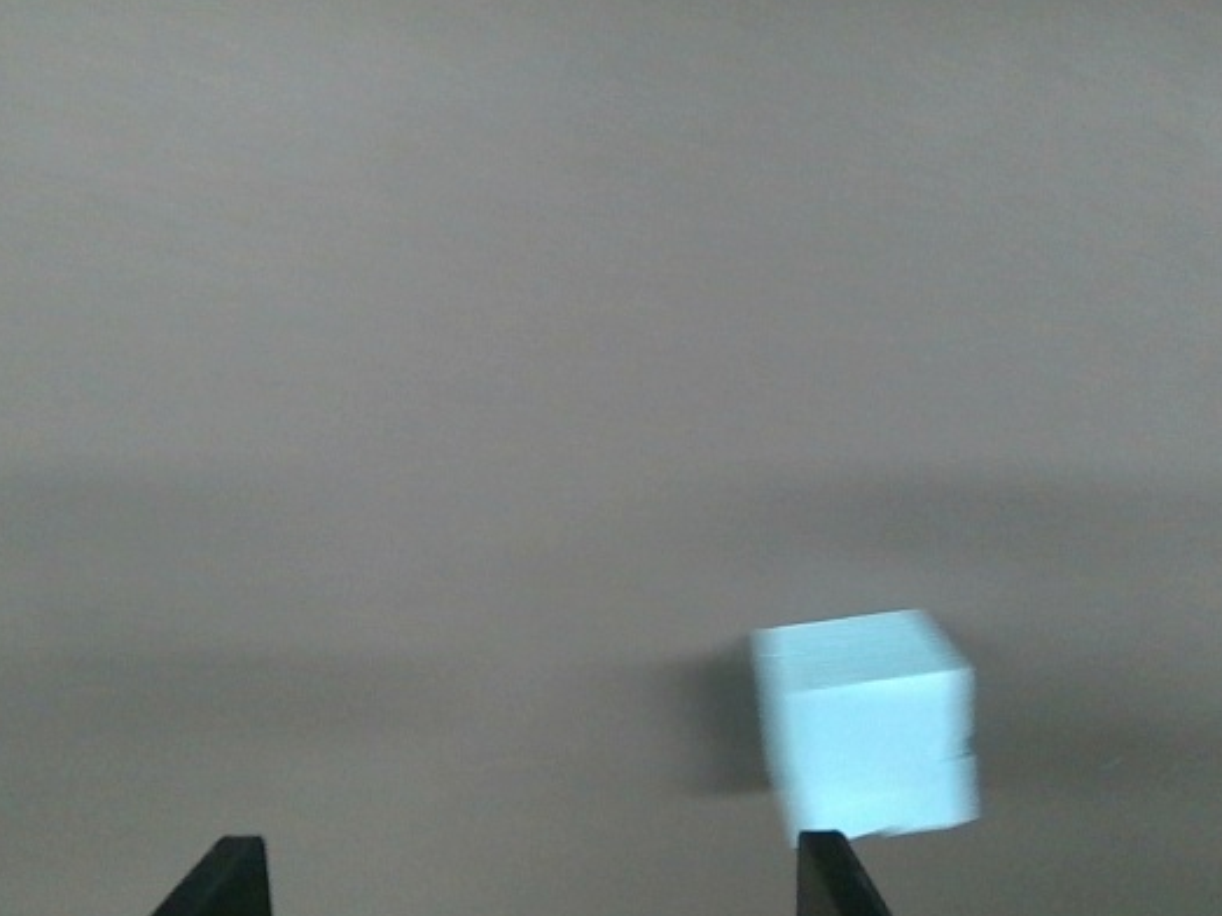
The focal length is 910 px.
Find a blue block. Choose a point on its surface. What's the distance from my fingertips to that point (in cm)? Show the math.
Where the fingertips would meet: pixel (536, 892), depth ≈ 16.4 cm
Blue block: pixel (863, 697), depth ≈ 30.3 cm
Forward = object depth - fingertip depth = 30.3 - 16.4 = 13.9 cm
Right of the fingertips ≈ 10.1 cm
Down from the fingertips ≈ -1.3 cm
Straight-line distance = √(forward² + right² + down²) = √(13.9² + 10.1² + (-1.3)²) = 17.2 cm
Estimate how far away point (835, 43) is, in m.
0.31
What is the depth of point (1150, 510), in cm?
34.9
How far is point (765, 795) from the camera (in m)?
0.39
